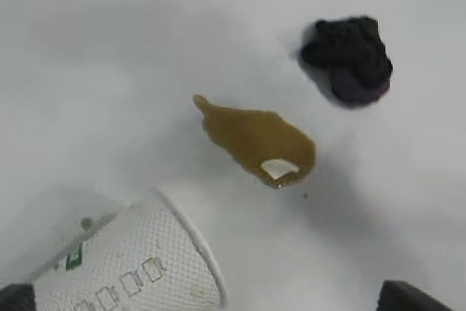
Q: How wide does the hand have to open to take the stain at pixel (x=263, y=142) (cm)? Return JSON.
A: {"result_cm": 4.7}
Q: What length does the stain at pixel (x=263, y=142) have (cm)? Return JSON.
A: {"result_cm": 10.9}
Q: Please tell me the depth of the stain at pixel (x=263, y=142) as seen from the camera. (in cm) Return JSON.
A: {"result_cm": 38.2}
